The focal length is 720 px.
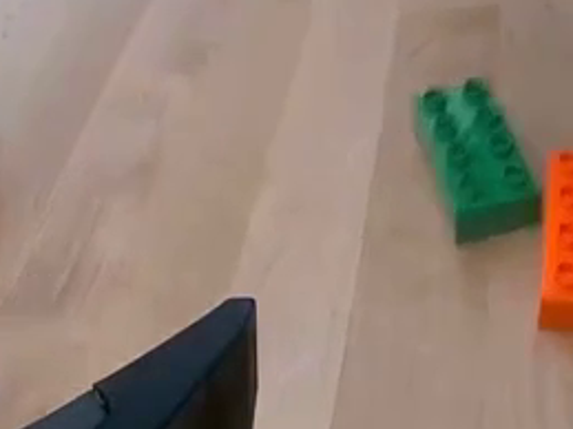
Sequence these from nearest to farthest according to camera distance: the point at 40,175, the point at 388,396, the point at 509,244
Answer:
the point at 388,396 < the point at 509,244 < the point at 40,175

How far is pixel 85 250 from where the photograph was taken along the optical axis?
0.973ft

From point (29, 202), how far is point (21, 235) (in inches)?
0.72

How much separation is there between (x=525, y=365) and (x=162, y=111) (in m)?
0.202

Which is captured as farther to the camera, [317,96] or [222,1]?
[222,1]

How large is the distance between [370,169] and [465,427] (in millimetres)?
115

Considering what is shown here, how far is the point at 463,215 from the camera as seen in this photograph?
24.7 centimetres

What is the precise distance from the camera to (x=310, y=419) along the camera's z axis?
0.230 metres

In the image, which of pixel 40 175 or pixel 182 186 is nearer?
pixel 182 186

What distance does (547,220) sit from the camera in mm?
236

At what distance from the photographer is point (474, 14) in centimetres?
34.1

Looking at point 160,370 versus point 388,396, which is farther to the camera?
point 388,396

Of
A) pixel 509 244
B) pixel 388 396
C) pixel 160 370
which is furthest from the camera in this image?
pixel 509 244

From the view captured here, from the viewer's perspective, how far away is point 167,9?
0.396 meters

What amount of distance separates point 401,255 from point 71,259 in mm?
132

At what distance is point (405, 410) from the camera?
225 mm

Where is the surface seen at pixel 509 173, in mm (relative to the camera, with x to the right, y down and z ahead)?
(80, -15, 251)

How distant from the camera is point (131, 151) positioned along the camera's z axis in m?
0.329

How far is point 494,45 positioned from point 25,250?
0.734ft

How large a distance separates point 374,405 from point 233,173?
0.122 meters

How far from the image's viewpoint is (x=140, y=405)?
0.242ft

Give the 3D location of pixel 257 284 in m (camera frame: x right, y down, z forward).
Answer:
(-0.010, 0.026, 0.268)

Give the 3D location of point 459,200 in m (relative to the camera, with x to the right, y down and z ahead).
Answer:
(0.061, -0.005, 0.248)
